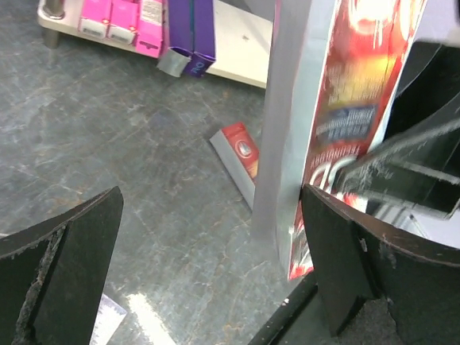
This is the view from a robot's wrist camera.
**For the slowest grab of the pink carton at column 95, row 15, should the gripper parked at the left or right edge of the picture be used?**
Right

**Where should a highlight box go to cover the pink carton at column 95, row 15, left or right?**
Left

